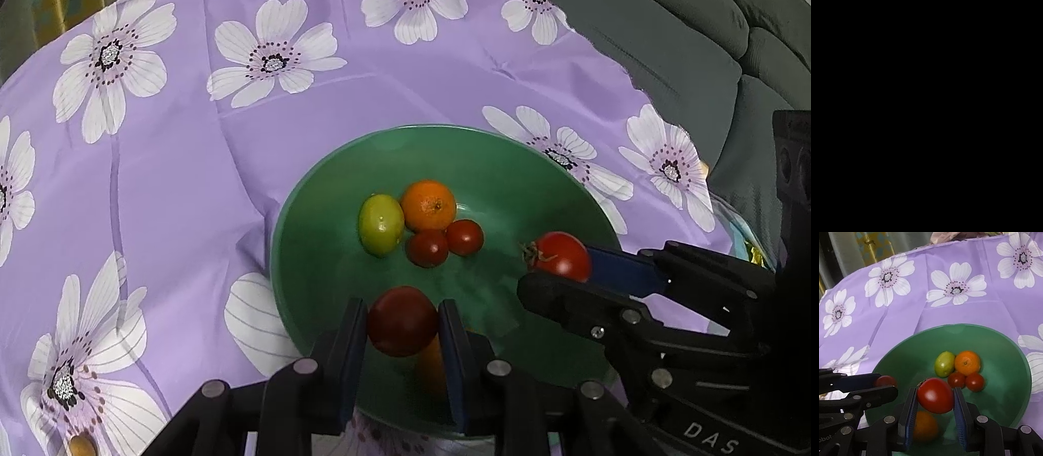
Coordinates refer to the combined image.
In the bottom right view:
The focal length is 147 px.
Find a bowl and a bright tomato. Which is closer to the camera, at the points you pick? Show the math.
Bowl: at (1012, 362), depth ≈ 17.3 cm
Bright tomato: at (935, 398), depth ≈ 10.3 cm
Depths: 10.3 < 17.3
Closer to the camera: bright tomato
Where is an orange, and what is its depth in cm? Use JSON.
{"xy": [925, 426], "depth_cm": 16.0}
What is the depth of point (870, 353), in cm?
37.5
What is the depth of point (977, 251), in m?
0.457
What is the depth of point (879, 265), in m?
0.561
